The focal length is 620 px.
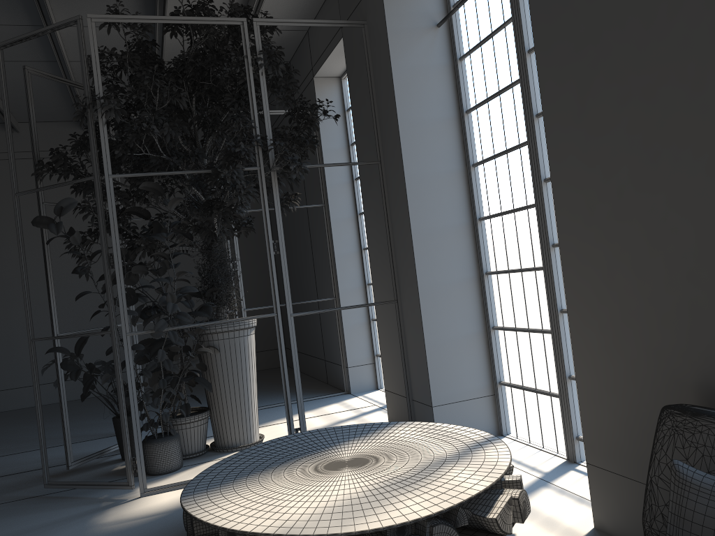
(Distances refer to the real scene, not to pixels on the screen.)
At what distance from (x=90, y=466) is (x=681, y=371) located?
188 inches

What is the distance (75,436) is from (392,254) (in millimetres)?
4206

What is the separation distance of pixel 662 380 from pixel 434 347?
2.27 meters

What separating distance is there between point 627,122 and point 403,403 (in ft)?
10.6

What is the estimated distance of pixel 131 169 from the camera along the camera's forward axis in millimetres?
4929

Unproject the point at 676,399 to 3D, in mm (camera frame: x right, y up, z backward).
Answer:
(1253, -516, -2429)

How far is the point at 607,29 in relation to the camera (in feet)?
8.42

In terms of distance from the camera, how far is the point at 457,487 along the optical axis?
2713 millimetres

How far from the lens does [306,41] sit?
24.5 feet

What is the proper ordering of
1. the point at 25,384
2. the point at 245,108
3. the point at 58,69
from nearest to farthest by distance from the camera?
the point at 245,108 < the point at 58,69 < the point at 25,384

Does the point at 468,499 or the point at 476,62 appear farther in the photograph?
the point at 476,62

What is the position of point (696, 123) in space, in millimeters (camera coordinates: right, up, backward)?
(1211, 518, -2212)

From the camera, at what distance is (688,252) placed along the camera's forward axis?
2306mm

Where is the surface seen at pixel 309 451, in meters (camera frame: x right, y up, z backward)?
(-0.28, -1.06, -3.58)

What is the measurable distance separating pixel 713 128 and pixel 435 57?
2955 millimetres

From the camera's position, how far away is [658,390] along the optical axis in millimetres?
2512

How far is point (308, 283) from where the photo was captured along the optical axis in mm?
8618

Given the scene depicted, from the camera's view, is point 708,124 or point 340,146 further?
point 340,146

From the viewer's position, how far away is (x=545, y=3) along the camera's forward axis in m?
2.92

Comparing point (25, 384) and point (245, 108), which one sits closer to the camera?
point (245, 108)

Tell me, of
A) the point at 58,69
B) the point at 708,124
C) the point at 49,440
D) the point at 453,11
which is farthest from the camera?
the point at 58,69

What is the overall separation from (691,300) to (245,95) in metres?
3.96

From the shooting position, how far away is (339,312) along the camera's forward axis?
733 cm
